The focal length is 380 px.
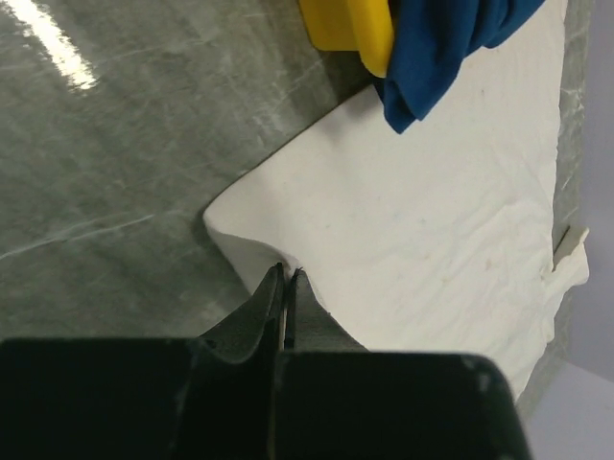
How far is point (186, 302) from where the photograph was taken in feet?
0.67

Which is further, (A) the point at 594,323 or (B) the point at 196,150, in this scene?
(A) the point at 594,323

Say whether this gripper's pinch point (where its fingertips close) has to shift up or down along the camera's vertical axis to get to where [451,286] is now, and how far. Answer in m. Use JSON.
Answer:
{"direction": "down", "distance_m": 0.038}

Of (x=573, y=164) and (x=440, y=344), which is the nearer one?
(x=440, y=344)

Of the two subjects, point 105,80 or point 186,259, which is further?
point 186,259

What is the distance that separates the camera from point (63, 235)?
158mm

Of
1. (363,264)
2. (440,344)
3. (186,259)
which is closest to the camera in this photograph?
(186,259)

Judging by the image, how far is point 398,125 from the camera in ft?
0.62

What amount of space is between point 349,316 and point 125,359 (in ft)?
0.90

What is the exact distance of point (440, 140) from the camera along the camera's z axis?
304 millimetres

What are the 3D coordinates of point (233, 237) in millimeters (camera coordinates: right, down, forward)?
(-40, 3, 209)

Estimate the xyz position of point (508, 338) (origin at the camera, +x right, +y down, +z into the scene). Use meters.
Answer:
(0.304, 0.159, 0.556)

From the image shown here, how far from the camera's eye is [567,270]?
598 mm

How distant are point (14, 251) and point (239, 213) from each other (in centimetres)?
10.1

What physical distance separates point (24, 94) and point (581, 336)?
1007mm

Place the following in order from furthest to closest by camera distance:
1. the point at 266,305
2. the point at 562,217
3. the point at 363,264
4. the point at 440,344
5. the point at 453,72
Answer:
the point at 562,217 > the point at 440,344 > the point at 363,264 > the point at 453,72 > the point at 266,305

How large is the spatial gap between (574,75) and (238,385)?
54.8 centimetres

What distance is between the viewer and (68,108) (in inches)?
5.76

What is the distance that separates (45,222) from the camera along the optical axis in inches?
6.00

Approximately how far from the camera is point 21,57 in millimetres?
134

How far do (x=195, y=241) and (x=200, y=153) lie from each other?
45 mm

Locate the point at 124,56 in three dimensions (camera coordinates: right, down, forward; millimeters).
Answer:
(-75, -73, 153)

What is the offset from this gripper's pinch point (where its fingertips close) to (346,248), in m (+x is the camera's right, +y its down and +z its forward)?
(0.036, -0.006, 0.122)

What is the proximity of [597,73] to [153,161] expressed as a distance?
21.03 inches

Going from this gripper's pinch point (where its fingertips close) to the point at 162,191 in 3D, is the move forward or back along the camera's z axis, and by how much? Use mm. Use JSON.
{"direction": "forward", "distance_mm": 29}

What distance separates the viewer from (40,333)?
0.535 ft

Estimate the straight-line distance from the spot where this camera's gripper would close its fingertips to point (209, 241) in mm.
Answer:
70
